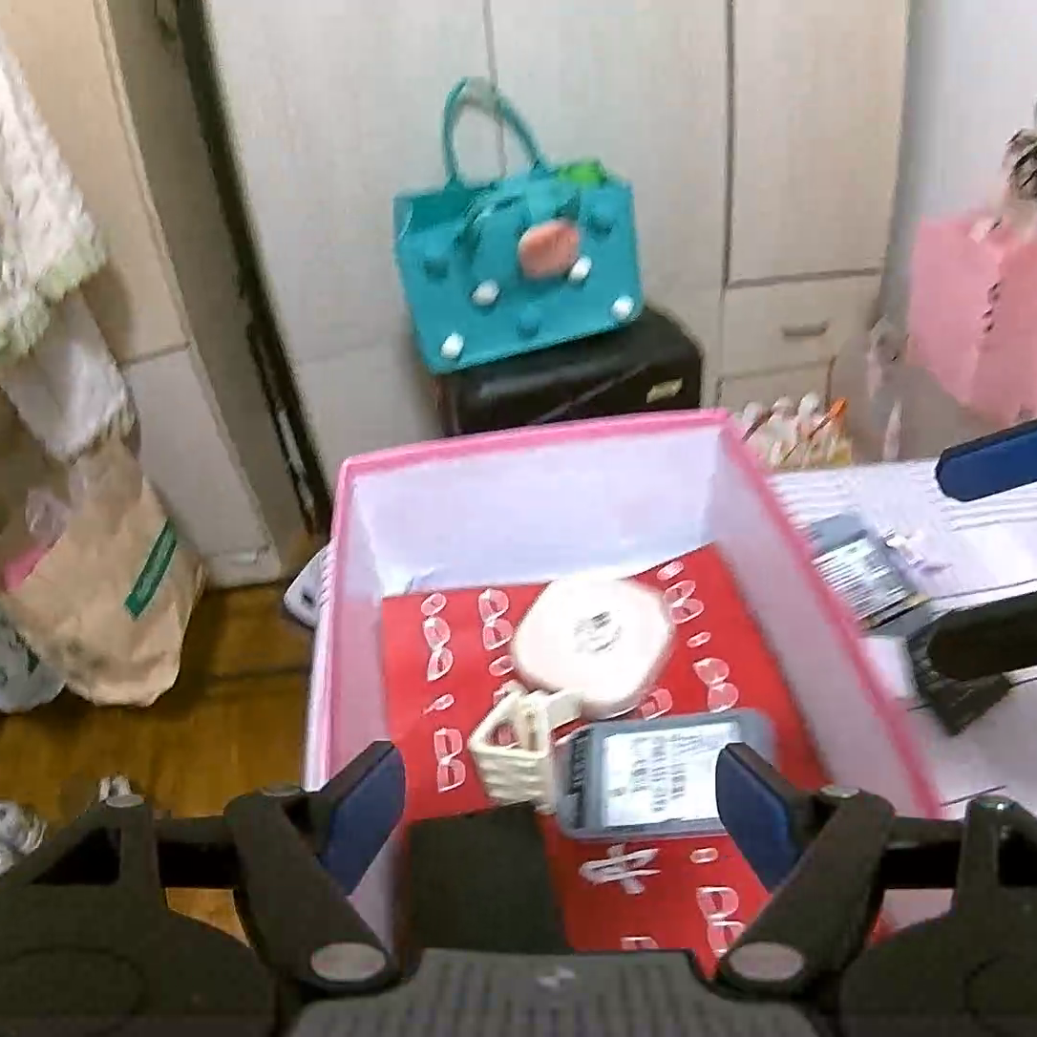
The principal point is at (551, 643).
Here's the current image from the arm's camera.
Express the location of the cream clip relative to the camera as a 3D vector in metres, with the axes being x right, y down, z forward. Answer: -0.013, 0.067, 0.301
